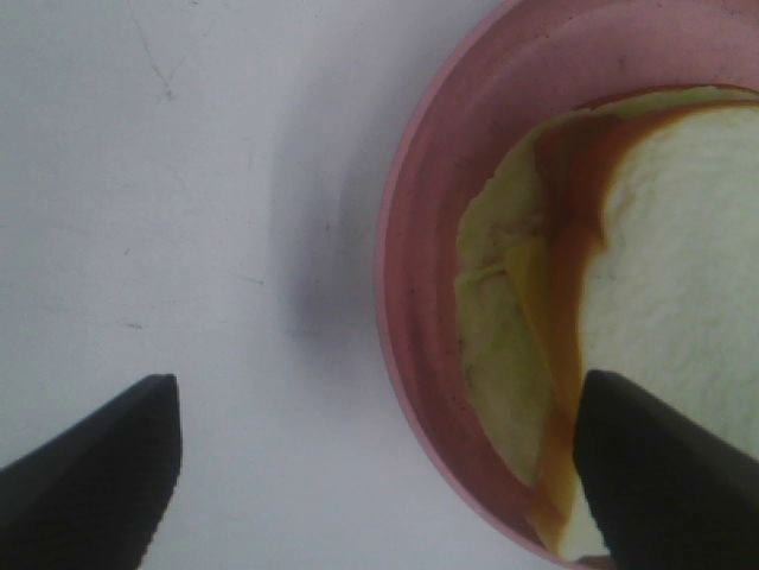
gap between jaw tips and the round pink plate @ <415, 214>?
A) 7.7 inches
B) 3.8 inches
B
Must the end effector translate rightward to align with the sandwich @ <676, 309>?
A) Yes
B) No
A
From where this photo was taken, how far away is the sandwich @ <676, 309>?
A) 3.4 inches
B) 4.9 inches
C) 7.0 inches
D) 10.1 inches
C
